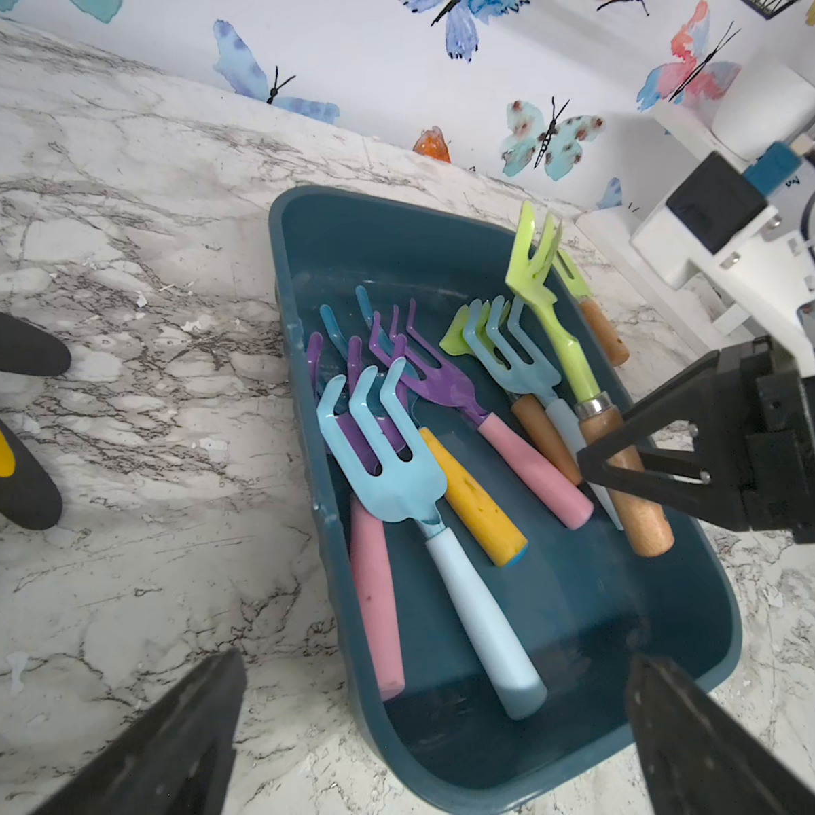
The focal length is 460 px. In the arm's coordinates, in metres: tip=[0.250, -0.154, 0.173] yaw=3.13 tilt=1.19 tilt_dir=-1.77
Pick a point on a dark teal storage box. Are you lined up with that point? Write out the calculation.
Dark teal storage box: at (299, 367)
Going straight down, the gripper lands at: (287, 746)
Gap right in the picture ≈ -0.037 m, ignoring height (the point only appears right of the landing spot because of the viewpoint)
Gap up in the picture ≈ 0.144 m
Picture right, in the arm's axes = (cos(yaw), sin(yaw)) = (cos(3.13), sin(3.13)) = (-1.000, 0.012)
Picture up, in the arm's axes = (-sin(yaw), cos(yaw)) = (-0.012, -1.000)
Move = gap right × picture right + gap up × picture up = -0.037 × (-1.000, 0.012) + 0.144 × (-0.012, -1.000) = (0.035, -0.144) m
Target = tip + move = (0.250, -0.154) + (0.035, -0.144) = (0.285, -0.298) m
Distance to move = √(0.035² + (-0.144)²) = 0.148 m
Lined up (within 0.02 m)? 0.148 ≥ 0.02, so no
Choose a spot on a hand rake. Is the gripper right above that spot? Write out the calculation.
Hand rake: at (534, 282)
Going straight down, the gripper lands at: (287, 746)
Gap right in the picture ≈ 0.067 m
Gap up in the picture ≈ 0.184 m
Picture right, in the arm's axes = (cos(yaw), sin(yaw)) = (cos(3.13), sin(3.13)) = (-1.000, 0.012)
Picture up, in the arm's axes = (-sin(yaw), cos(yaw)) = (-0.012, -1.000)
Move = gap right × picture right + gap up × picture up = 0.067 × (-1.000, 0.012) + 0.184 × (-0.012, -1.000) = (-0.069, -0.183) m
Target = tip + move = (0.250, -0.154) + (-0.069, -0.183) = (0.181, -0.337) m
Distance to move = √((-0.069)² + (-0.183)²) = 0.196 m
Lined up (within 0.02 m)? 0.196 ≥ 0.02, so no
